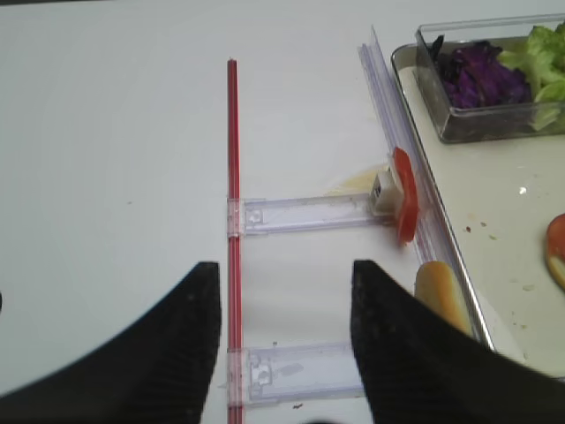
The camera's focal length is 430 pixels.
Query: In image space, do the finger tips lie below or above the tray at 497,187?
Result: below
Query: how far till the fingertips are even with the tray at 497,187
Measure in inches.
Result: 11.1 in
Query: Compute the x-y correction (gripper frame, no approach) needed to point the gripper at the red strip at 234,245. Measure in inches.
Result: 1.7 in to the left / 4.5 in down
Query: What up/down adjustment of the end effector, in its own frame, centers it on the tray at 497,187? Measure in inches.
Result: 3.0 in down
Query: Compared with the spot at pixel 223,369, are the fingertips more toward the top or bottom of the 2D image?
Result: top
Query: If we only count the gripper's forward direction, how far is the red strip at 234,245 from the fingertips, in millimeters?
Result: 239 mm
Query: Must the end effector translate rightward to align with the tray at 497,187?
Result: yes
